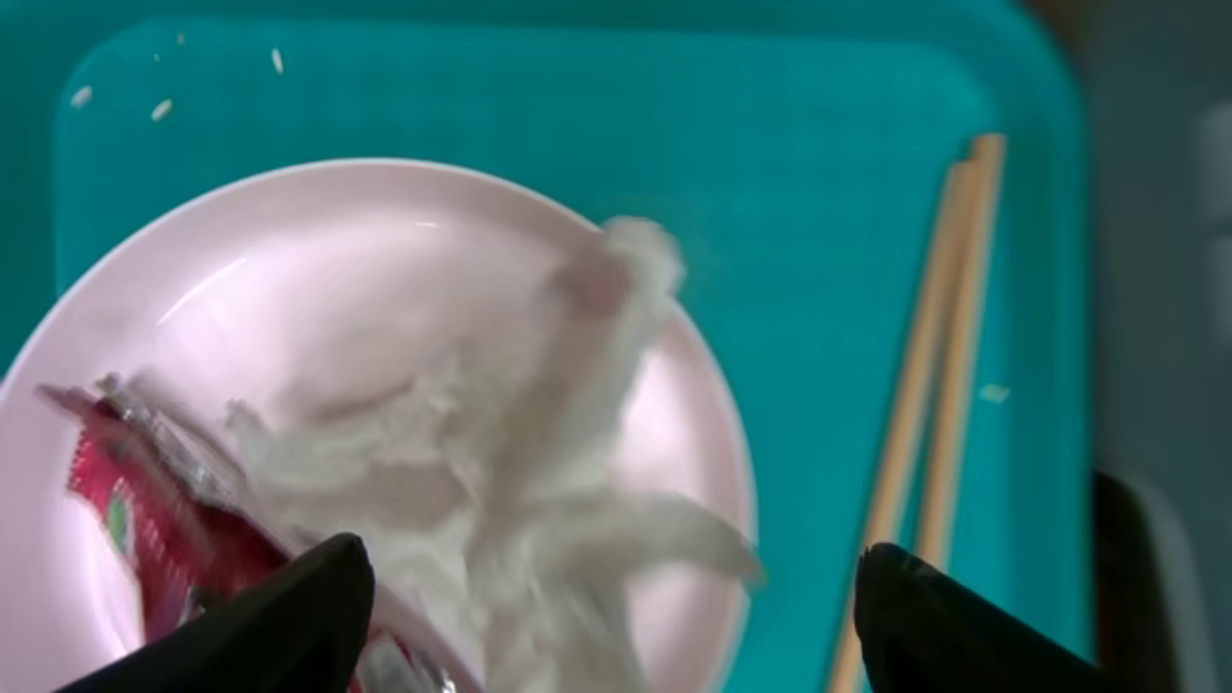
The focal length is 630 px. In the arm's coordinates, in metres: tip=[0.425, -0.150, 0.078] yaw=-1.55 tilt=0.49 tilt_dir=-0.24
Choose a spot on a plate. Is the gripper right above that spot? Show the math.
Plate: at (289, 291)
Spot straight below the gripper: (577, 475)
Error right in the image ~ -0.075 m
Error up in the image ~ 0.049 m
Image right, in the arm's axes = (cos(yaw), sin(yaw)) = (cos(-1.55), sin(-1.55)) = (0.021, -1.000)
Image up, in the arm's axes = (-sin(yaw), cos(yaw)) = (1.000, 0.021)
Move = error right * image right + error up * image up = -0.075 * (0.021, -1.000) + 0.049 * (1.000, 0.021) = (0.047, 0.076) m
New position = tip + move = (0.425, -0.150) + (0.047, 0.076) = (0.472, -0.074) m
Length of the move = sqrt(0.047**2 + 0.076**2) = 0.089 m
Lined up (within 0.02 m)? 0.089 >= 0.02, so no
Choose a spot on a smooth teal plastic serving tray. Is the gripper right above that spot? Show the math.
Smooth teal plastic serving tray: at (763, 122)
Spot straight below the gripper: (577, 475)
Error right in the image ~ 0.056 m
Error up in the image ~ 0.104 m
Image right, in the arm's axes = (cos(yaw), sin(yaw)) = (cos(-1.55), sin(-1.55)) = (0.021, -1.000)
Image up, in the arm's axes = (-sin(yaw), cos(yaw)) = (1.000, 0.021)
Move = error right * image right + error up * image up = 0.056 * (0.021, -1.000) + 0.104 * (1.000, 0.021) = (0.105, -0.054) m
New position = tip + move = (0.425, -0.150) + (0.105, -0.054) = (0.530, -0.204) m
Length of the move = sqrt(0.105**2 + (-0.054)**2) = 0.118 m
Lined up (within 0.02 m)? 0.118 >= 0.02, so no
